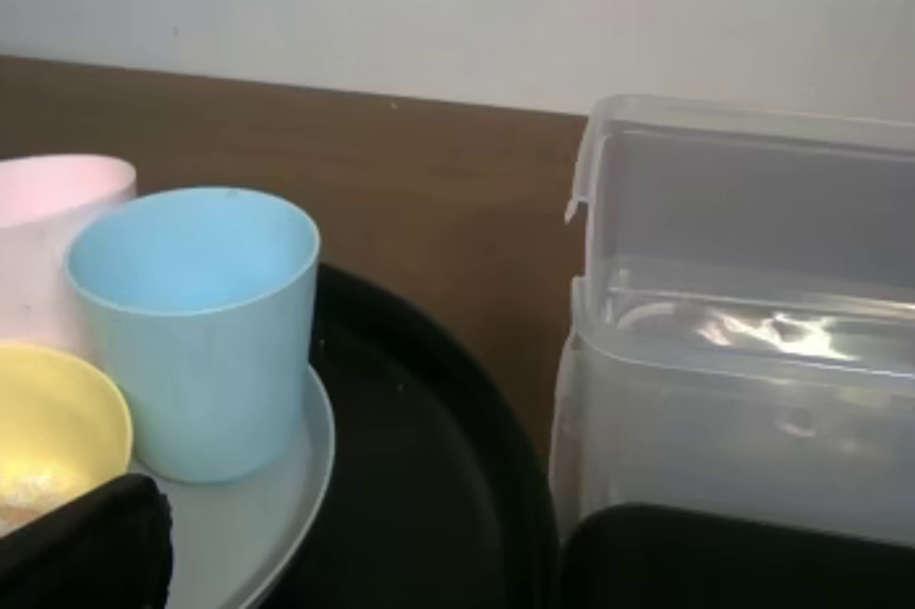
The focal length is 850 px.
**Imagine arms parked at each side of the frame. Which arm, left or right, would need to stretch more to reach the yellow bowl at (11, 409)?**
Right.

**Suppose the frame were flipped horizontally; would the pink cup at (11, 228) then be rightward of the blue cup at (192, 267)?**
Yes.

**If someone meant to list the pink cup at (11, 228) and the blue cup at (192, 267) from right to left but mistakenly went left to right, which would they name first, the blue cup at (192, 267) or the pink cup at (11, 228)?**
The pink cup.

